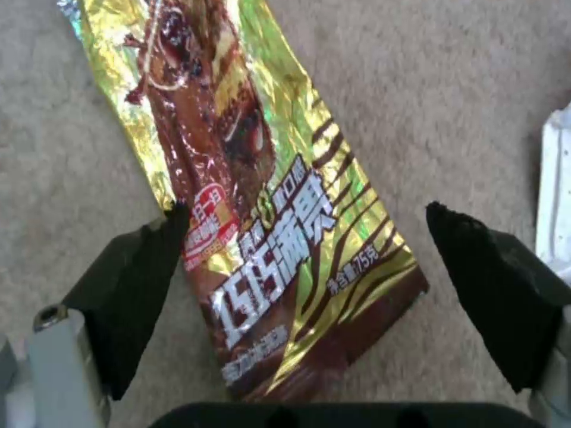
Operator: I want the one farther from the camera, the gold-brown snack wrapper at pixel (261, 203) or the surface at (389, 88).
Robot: surface at (389, 88)
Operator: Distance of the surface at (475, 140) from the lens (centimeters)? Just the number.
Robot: 15.2
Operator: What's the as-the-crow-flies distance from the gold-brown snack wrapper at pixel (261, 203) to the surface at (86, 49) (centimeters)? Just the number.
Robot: 8.5
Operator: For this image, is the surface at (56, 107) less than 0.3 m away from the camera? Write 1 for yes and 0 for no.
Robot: 1
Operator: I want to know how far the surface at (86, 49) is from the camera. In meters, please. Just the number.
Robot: 0.116
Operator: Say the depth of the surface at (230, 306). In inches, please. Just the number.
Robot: 4.5
